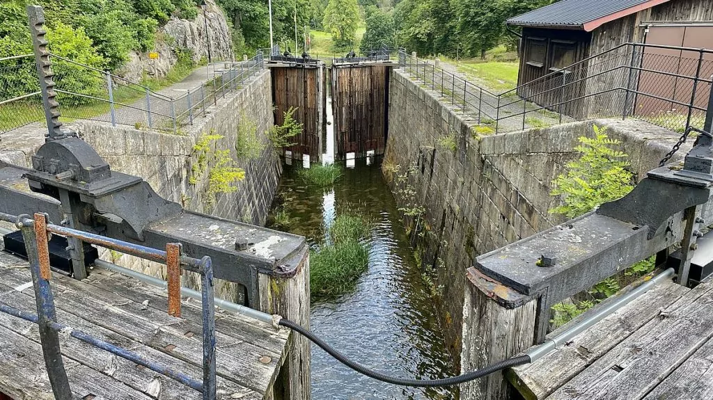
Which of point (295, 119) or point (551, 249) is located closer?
point (551, 249)

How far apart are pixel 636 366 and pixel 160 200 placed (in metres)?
3.08

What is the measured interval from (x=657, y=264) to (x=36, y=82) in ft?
31.2

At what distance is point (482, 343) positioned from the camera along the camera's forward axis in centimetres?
263

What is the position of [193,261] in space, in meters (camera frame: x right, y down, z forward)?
(-0.67, 0.25, 2.08)

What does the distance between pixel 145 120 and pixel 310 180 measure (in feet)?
29.6

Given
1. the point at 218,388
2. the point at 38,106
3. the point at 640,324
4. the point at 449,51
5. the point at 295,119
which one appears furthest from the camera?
the point at 449,51

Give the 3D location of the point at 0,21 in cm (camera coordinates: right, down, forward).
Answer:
(-741, -371, 1046)

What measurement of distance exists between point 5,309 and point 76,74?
8081 millimetres

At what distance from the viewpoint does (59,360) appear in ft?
7.61

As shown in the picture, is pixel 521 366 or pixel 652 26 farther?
pixel 652 26

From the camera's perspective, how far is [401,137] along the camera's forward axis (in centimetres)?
1847

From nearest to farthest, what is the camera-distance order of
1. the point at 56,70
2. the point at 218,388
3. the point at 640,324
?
the point at 218,388, the point at 640,324, the point at 56,70

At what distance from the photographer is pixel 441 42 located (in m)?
38.8

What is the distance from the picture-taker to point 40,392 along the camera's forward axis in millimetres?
2561

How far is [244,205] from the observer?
12727mm

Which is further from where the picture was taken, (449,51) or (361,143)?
(449,51)

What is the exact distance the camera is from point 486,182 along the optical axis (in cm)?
907

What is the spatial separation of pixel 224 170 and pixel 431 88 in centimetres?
768

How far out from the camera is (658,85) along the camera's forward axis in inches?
387

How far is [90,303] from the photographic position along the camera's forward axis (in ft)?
10.8

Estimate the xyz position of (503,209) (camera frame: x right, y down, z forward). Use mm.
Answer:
(2374, 158, 8141)

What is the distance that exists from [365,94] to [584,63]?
11.5 metres
